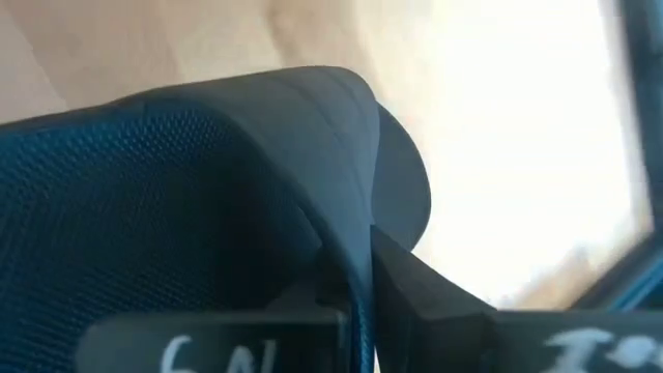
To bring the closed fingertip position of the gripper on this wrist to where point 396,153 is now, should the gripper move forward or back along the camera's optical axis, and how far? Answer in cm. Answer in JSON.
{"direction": "forward", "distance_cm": 8.9}

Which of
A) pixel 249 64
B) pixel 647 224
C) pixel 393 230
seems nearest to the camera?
pixel 249 64

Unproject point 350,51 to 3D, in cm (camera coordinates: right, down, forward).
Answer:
(1.0, -7.4, 18.4)

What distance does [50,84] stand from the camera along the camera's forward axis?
133 millimetres

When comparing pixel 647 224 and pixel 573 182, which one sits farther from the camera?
pixel 647 224

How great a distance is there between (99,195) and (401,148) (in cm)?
15.3

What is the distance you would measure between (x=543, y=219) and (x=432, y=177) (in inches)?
4.39

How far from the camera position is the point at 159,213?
0.320 feet

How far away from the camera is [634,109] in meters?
0.29

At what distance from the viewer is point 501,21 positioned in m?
0.23

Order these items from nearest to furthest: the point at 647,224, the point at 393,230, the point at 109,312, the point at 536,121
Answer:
the point at 109,312
the point at 393,230
the point at 536,121
the point at 647,224

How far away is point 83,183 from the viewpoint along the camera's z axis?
0.09m

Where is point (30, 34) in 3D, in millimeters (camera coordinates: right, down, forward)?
(-118, -59, 130)

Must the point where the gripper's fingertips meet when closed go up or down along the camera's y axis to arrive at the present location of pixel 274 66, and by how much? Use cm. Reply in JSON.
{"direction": "up", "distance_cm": 7.8}

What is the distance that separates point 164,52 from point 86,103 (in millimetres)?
38

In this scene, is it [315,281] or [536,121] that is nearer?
[315,281]

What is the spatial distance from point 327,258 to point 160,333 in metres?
0.05

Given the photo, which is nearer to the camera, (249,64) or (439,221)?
(249,64)

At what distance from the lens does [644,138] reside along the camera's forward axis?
0.30 m

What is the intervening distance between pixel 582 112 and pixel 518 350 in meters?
0.30

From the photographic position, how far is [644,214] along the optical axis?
0.31m

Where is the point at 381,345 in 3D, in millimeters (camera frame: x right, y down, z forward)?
(12, 37, 79)

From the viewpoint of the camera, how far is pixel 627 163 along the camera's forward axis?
0.967ft

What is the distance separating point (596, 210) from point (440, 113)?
18.2 cm

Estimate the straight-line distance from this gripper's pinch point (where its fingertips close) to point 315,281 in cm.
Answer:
4.4

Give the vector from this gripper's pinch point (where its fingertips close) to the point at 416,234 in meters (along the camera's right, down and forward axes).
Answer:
(0.041, 0.011, 0.096)

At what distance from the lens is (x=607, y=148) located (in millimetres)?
282
